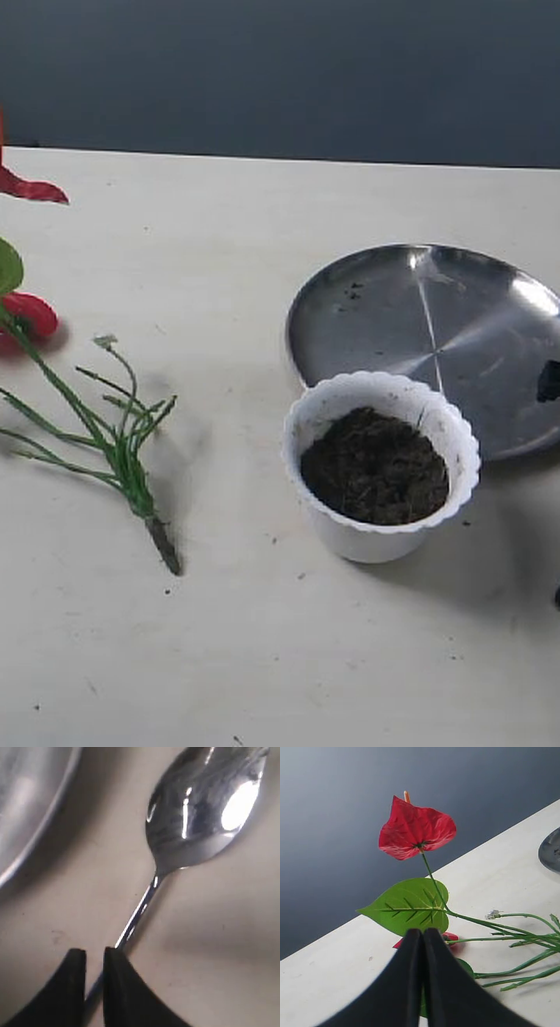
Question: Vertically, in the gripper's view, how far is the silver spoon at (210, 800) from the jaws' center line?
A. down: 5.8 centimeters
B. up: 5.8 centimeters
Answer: B

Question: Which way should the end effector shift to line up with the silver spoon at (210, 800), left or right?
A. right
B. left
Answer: A

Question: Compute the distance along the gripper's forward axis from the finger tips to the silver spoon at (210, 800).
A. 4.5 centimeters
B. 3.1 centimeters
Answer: B

